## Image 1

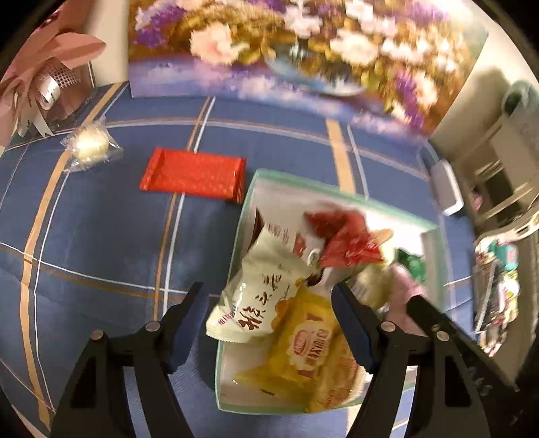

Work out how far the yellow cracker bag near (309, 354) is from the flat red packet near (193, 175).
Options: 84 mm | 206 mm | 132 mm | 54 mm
206 mm
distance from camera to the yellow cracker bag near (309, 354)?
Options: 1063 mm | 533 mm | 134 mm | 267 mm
134 mm
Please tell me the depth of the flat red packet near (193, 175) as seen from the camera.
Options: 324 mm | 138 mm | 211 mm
211 mm
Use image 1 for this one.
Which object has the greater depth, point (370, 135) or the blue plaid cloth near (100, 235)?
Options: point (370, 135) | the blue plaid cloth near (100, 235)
point (370, 135)
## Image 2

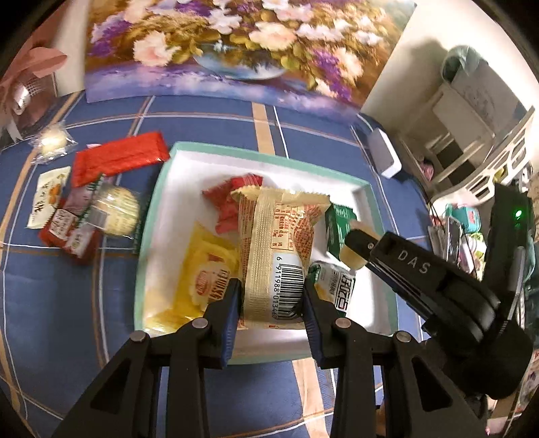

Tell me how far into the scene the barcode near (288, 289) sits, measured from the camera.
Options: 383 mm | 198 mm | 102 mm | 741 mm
102 mm
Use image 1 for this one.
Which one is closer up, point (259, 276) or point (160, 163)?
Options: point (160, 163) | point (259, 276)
point (259, 276)
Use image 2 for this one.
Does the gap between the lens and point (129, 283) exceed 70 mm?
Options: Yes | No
Yes
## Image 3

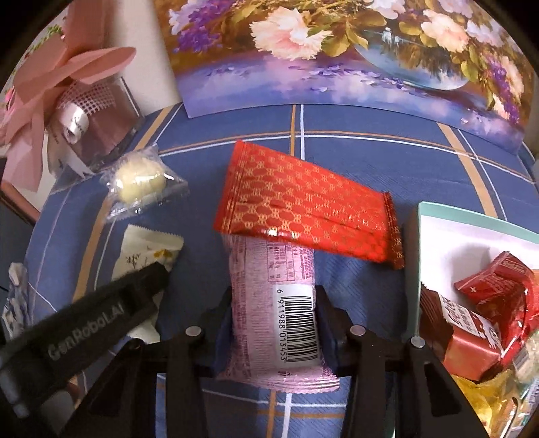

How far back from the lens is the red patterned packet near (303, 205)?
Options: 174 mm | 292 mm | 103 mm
103 mm
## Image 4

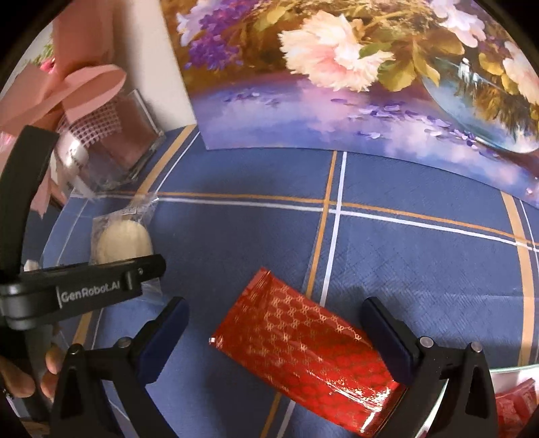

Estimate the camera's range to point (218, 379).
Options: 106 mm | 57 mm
106 mm
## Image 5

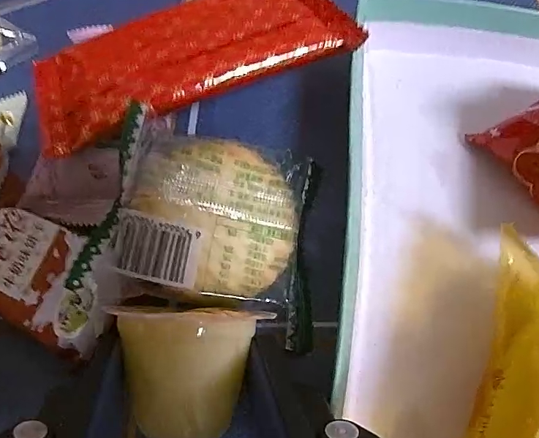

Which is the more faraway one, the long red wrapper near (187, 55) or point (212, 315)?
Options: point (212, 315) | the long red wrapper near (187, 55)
the long red wrapper near (187, 55)
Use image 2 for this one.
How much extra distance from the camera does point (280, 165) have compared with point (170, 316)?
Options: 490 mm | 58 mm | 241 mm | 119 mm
119 mm
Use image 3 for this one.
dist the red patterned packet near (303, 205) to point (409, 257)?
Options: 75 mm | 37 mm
75 mm
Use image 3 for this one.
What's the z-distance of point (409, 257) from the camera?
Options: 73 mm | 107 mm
107 mm
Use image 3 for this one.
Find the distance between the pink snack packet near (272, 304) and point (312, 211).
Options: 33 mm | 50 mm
50 mm
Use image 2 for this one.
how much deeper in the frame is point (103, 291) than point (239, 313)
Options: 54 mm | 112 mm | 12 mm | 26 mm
54 mm
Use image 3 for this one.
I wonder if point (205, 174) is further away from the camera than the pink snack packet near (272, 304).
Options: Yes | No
Yes
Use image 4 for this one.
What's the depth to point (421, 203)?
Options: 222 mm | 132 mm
132 mm
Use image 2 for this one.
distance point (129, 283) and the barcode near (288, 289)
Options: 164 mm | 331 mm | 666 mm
164 mm
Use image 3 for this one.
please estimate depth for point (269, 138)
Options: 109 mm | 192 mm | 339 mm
192 mm
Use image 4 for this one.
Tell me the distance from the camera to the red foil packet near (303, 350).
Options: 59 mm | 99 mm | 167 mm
99 mm
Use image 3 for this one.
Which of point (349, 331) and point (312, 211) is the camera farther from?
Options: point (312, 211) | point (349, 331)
point (312, 211)
